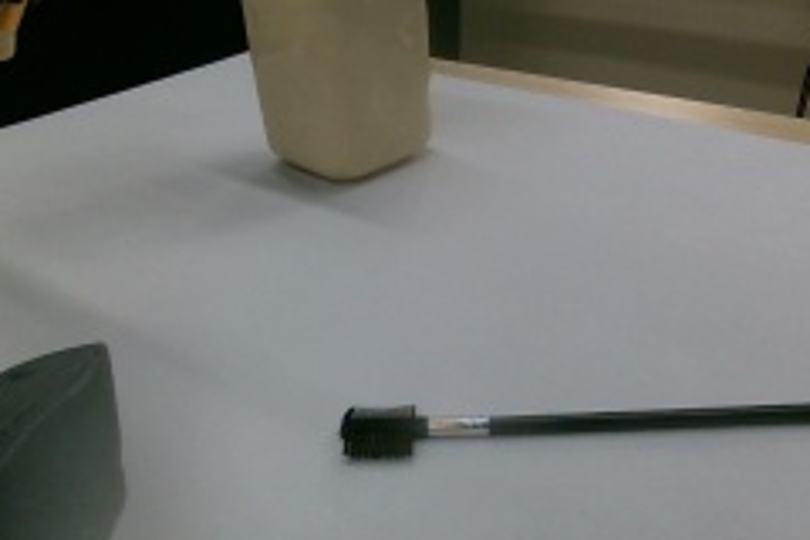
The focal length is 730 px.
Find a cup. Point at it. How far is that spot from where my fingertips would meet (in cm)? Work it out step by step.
Where the fingertips would meet: pixel (464, 375), depth: about 11.2 cm
Cup: pixel (335, 8), depth: about 36.5 cm
Ahead = object depth - fingertip depth = 36.5 - 11.2 = 25.3 cm
Right of the fingertips: about -4.4 cm
Down from the fingertips: about -16.5 cm
Total distance = sqrt(ahead^2 + right^2 + down^2) = sqrt(25.3^2 + (-4.4)^2 + (-16.5)^2) = 30.5 cm
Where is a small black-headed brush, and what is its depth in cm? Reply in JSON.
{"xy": [379, 430], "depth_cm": 24.2}
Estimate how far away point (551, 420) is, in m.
0.24
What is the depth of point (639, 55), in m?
1.51
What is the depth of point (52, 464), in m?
0.07
